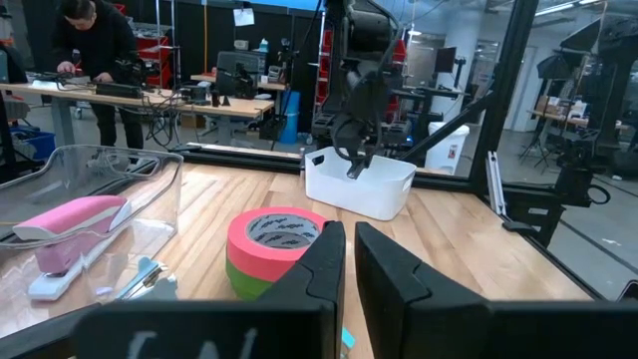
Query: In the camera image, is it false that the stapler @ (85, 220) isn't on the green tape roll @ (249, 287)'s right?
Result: No
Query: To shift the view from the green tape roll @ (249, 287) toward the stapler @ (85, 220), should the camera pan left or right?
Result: Left
